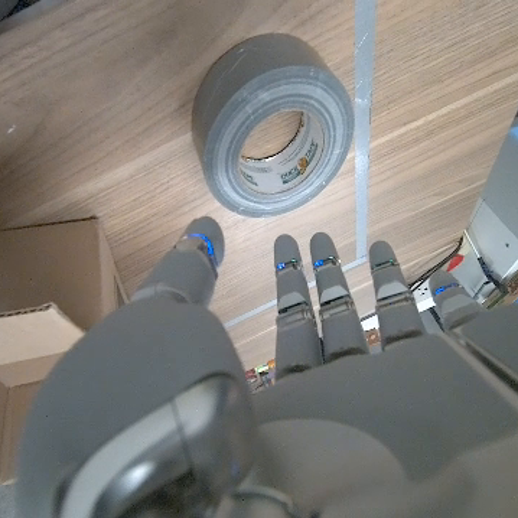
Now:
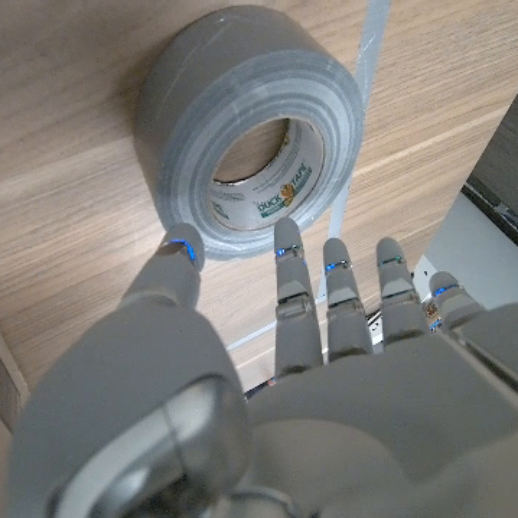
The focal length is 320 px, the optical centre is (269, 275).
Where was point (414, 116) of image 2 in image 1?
[423, 88]
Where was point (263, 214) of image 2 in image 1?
[284, 181]
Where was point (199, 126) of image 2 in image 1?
[227, 124]
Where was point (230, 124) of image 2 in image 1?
[246, 121]
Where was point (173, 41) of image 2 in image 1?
[212, 68]
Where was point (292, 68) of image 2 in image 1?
[284, 79]
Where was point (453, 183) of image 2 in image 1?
[487, 146]
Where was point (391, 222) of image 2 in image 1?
[423, 186]
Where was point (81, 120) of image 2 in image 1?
[160, 125]
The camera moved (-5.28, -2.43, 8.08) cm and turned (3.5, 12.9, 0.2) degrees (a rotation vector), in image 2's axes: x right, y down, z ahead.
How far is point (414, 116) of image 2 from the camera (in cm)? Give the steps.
Match in image 1: (423, 88)
Lens distortion: small, but non-square pixels can throw off triangulation
Estimated depth: about 29.6 cm
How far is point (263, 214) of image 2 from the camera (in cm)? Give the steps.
Match in image 1: (284, 181)
Lens distortion: small, but non-square pixels can throw off triangulation
Estimated depth: about 23.5 cm
